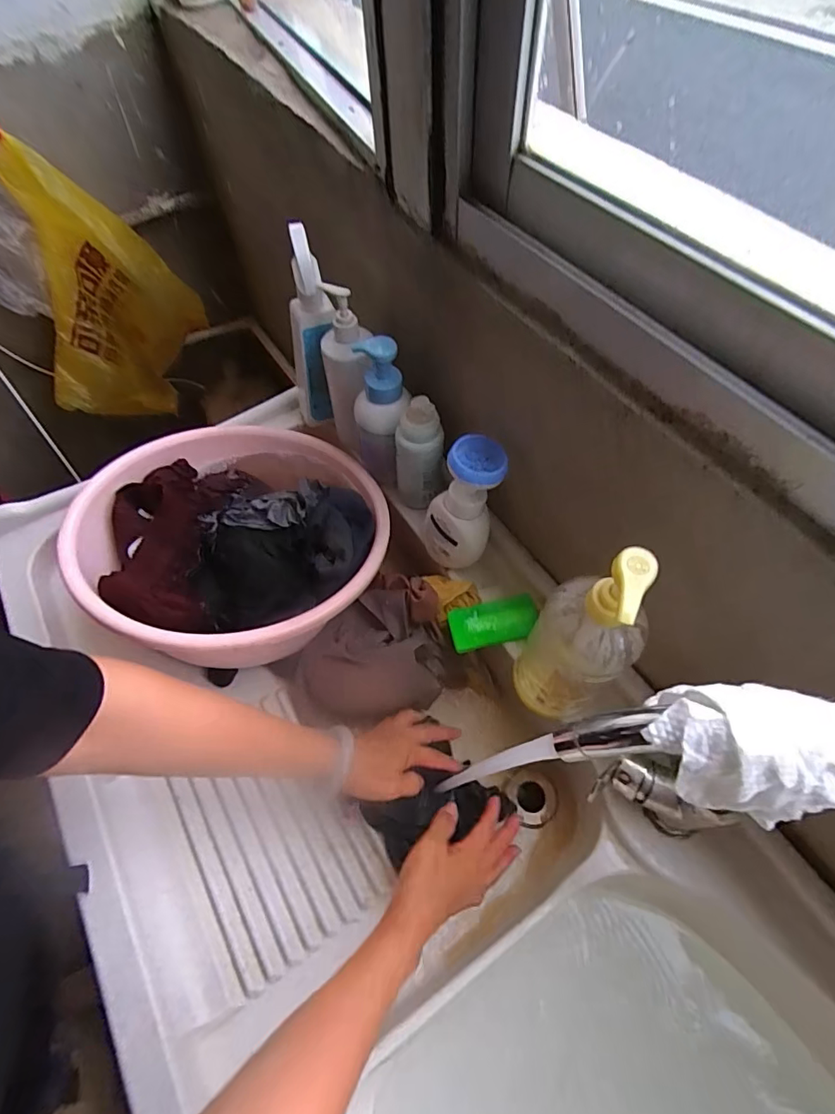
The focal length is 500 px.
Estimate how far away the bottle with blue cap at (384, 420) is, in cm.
64.2
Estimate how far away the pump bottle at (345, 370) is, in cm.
66.8
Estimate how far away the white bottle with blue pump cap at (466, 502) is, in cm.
57.8
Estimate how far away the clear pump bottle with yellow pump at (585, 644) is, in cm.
43.5
